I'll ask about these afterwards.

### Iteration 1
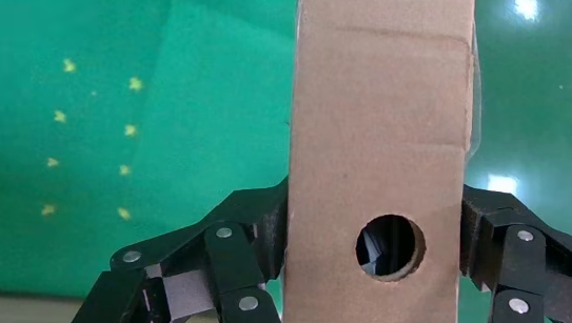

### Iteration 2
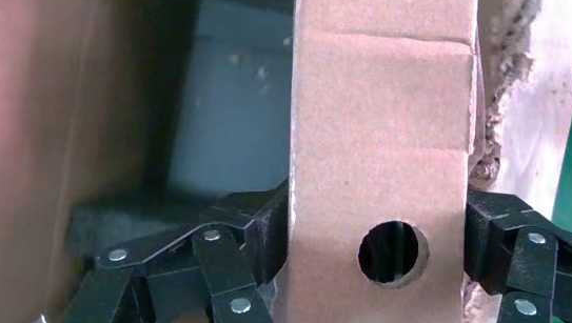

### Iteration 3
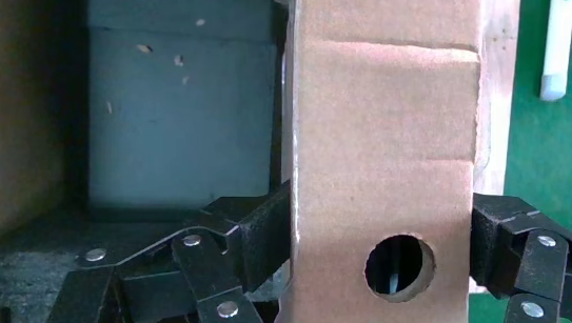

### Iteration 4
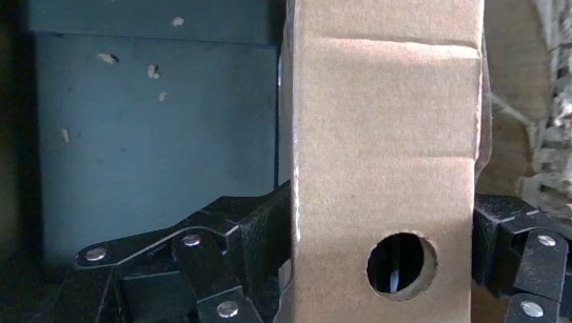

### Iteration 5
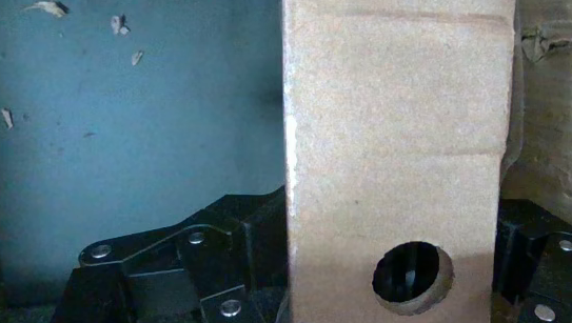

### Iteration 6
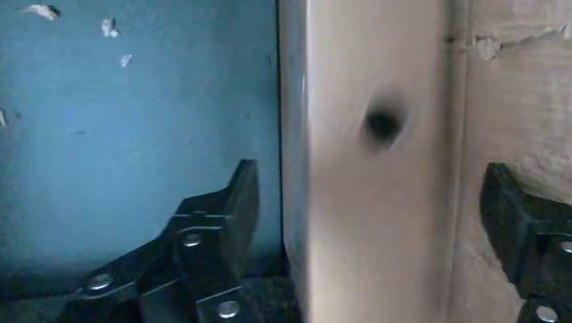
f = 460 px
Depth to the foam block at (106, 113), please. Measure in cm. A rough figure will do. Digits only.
27
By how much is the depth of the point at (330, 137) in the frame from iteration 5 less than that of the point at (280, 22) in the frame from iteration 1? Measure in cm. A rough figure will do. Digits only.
50
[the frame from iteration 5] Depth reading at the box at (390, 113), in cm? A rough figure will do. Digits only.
11
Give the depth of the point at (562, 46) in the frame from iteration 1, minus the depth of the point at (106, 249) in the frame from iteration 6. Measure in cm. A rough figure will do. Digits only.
42
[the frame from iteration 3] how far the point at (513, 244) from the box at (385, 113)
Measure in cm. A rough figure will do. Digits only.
5
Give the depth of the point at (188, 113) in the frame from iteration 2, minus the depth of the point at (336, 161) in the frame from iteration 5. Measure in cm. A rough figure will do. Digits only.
40
